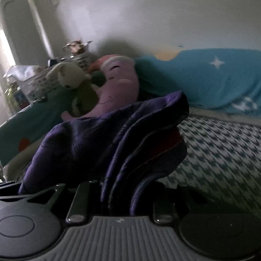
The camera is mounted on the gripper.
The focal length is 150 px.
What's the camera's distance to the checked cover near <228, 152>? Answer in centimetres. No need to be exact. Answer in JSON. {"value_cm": 24}
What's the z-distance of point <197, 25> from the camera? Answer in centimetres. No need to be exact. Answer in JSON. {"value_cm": 36}
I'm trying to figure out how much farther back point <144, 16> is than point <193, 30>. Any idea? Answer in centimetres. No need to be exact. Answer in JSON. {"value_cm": 9}
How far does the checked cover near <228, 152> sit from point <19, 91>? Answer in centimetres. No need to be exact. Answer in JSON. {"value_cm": 91}
